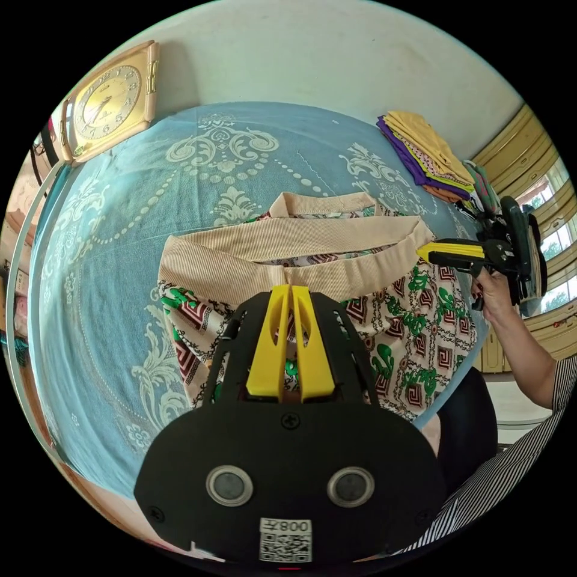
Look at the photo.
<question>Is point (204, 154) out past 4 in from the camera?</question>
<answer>Yep</answer>
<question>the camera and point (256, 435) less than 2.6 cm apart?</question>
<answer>Nope</answer>
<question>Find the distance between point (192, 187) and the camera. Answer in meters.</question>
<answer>0.220 m</answer>
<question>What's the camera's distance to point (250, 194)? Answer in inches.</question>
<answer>9.4 in</answer>
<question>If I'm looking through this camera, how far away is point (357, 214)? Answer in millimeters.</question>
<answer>276 mm</answer>
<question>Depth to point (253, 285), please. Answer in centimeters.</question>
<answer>20.0 cm</answer>
